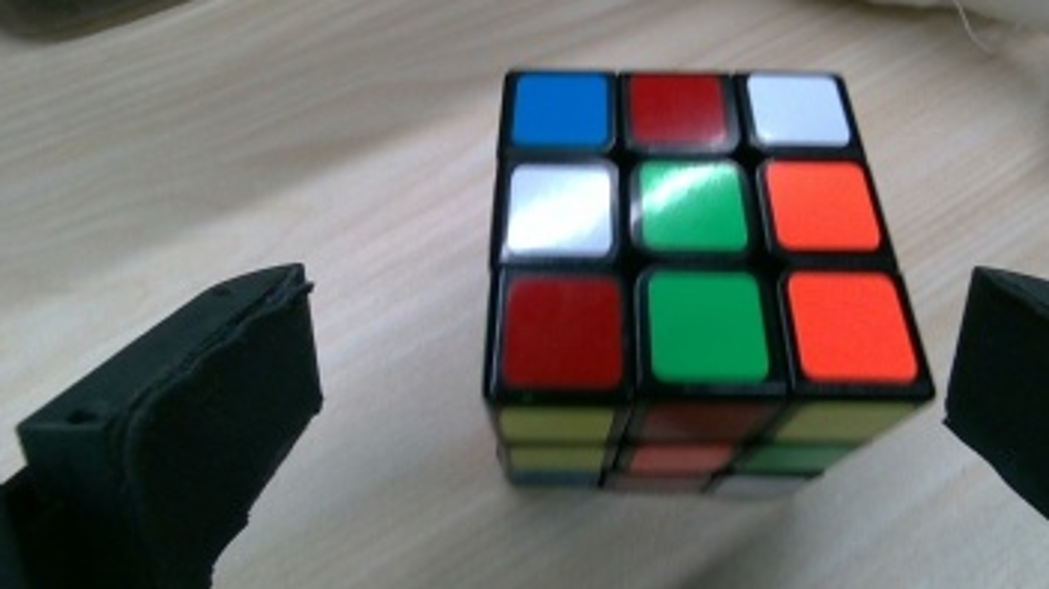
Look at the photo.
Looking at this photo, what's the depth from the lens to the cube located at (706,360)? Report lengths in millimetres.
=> The distance between the lens and the cube located at (706,360) is 80mm.
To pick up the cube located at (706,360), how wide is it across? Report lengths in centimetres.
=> To grasp the cube located at (706,360), the gripper must open about 5.5cm.
